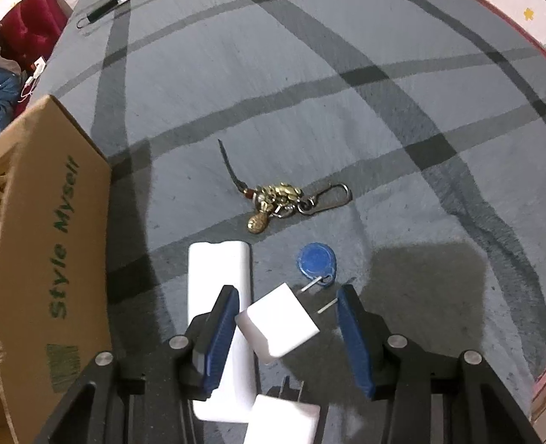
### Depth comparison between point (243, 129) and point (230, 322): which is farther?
point (243, 129)

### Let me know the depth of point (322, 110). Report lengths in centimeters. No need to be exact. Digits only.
24

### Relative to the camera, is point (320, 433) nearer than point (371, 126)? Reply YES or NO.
YES

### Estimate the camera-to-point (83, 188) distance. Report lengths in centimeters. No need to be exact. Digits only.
18

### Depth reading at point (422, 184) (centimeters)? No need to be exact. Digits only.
20

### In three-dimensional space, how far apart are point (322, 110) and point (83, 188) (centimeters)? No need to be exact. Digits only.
23

